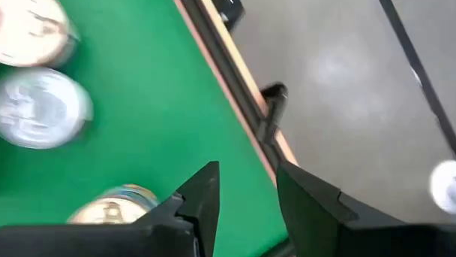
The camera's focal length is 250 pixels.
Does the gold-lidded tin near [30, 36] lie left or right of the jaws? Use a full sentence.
To bring the tool in line with the gold-lidded tin near [30, 36], nudge it left.

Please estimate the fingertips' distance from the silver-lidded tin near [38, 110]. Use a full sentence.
The silver-lidded tin near [38, 110] lies roughly 0.258 m from the fingertips.

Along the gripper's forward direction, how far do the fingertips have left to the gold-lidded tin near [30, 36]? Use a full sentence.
In the gripper's forward direction, the gap from the tips to the gold-lidded tin near [30, 36] measures 0.169 m.

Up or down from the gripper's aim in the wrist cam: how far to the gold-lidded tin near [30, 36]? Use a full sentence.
Measured in the wrist cam image, the gold-lidded tin near [30, 36]'s vertical distance from the end effector's aim line is 0.060 m up.

